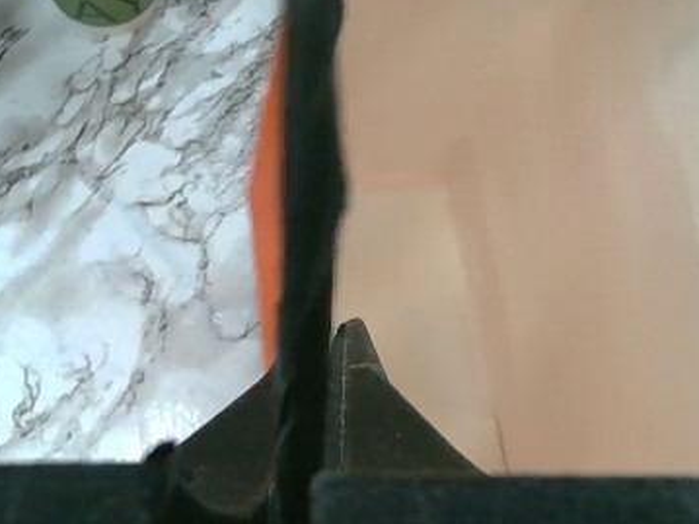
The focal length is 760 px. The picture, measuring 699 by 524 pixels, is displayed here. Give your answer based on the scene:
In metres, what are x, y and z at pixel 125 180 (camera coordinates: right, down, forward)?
(-0.130, -0.048, 0.444)

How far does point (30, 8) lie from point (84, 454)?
27.1 cm

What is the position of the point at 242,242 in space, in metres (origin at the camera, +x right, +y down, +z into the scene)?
(-0.061, -0.011, 0.439)

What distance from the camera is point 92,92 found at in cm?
45.6

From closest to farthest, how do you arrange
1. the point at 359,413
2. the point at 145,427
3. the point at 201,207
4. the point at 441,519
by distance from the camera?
the point at 441,519
the point at 359,413
the point at 145,427
the point at 201,207

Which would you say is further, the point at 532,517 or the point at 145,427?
the point at 145,427

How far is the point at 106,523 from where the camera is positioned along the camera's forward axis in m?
0.03

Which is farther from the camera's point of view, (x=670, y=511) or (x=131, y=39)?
(x=131, y=39)

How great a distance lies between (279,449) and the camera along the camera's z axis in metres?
0.08

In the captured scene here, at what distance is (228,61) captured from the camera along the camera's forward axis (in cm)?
46.7

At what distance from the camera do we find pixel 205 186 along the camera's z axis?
1.464 feet

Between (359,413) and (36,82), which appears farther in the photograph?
(36,82)

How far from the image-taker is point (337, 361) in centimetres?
11.7

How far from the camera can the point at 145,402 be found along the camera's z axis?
41.3cm

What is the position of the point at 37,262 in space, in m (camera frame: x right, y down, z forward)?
(-0.174, 0.000, 0.428)

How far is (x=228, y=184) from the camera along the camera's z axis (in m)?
0.45

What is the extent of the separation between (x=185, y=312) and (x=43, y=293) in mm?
79

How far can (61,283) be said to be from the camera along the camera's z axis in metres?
0.43

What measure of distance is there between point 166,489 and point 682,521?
0.03 m

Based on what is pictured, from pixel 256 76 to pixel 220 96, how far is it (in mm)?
25

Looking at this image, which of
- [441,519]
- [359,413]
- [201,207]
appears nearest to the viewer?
[441,519]

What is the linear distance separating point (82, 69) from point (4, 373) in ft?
0.60

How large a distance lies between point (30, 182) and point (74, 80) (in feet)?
0.22
